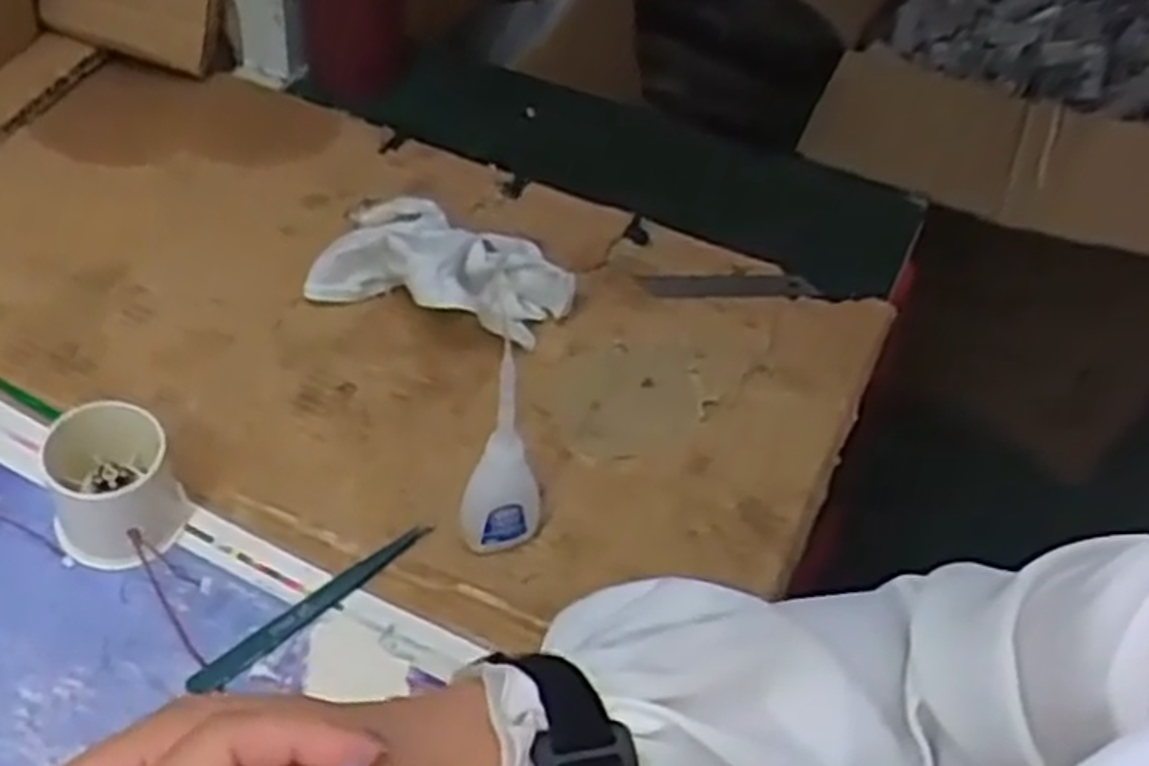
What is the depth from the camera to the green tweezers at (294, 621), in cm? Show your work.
Opposite edges: (189, 693), (432, 530)
True size across the view: about 12.5 cm
Size in the image = sqrt((432 - 189)^2 + (693 - 530)^2) = 293 px
Focal length: about 1080 px
Distance from the camera = focal length * true size / size in the image = 1080 * 12.5 / 293 = 46.1 cm
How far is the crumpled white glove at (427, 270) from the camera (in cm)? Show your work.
Opposite edges: (327, 246), (574, 302)
True size across the view: about 13.4 cm
Size in the image = sqrt((574 - 327)^2 + (302 - 246)^2) = 253 px
Distance from the camera = focal length * true size / size in the image = 1080 * 13.4 / 253 = 57.2 cm
